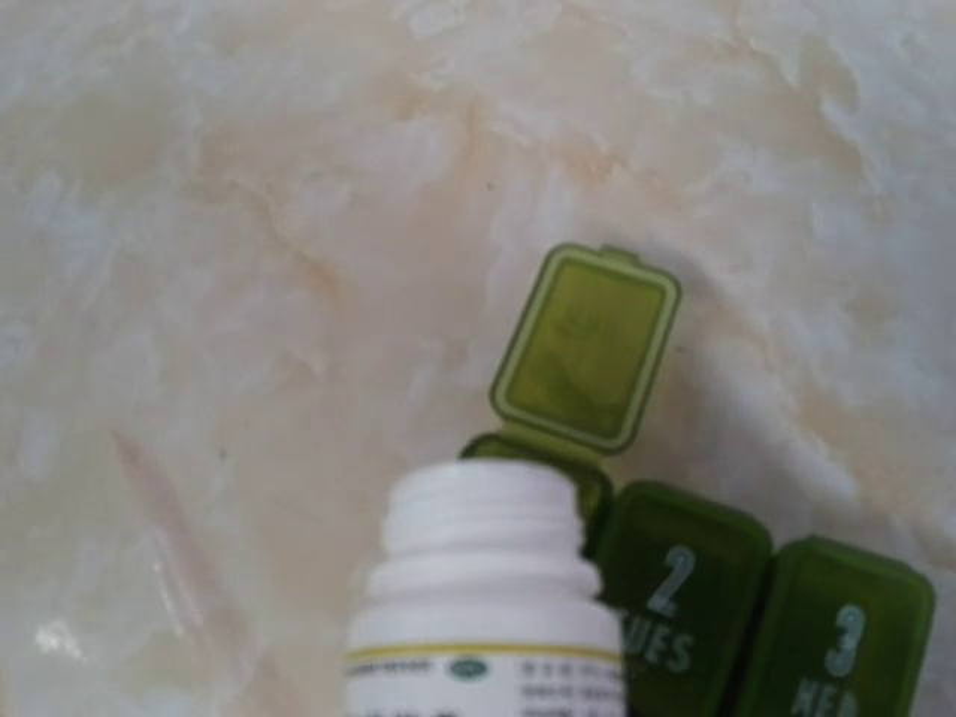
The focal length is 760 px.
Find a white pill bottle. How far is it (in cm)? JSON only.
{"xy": [483, 623], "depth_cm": 7.6}
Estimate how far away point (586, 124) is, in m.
0.19
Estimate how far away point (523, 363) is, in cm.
14.8
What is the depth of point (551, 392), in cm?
14.5
